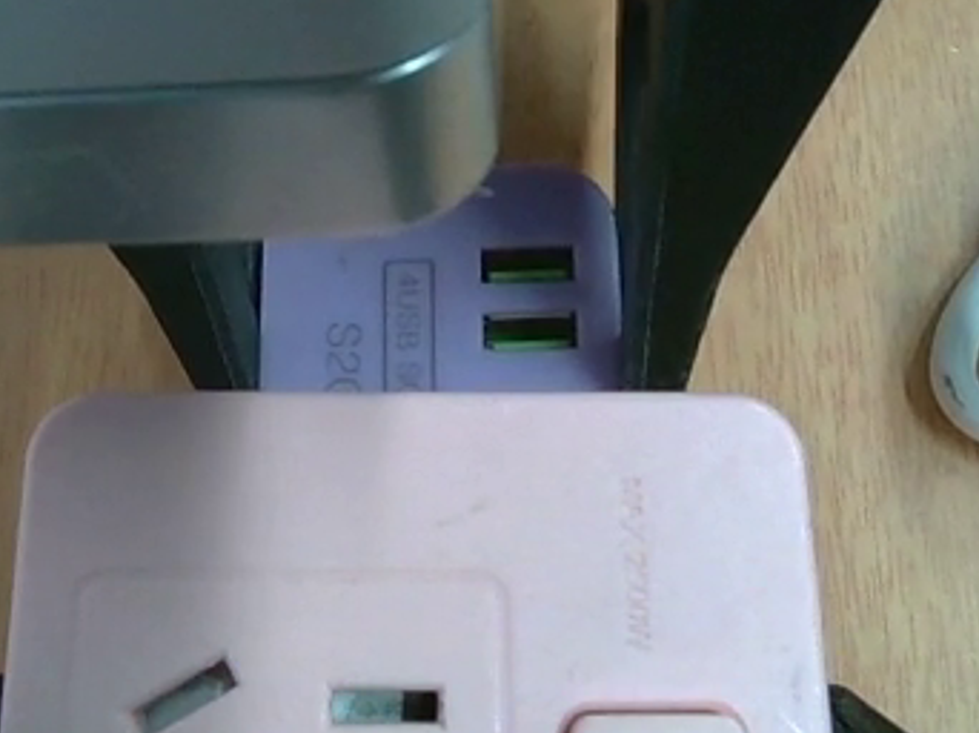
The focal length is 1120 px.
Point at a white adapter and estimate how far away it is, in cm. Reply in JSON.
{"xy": [419, 714], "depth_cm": 7.9}
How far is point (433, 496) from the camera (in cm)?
8.2
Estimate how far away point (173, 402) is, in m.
0.085
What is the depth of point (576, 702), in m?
0.078
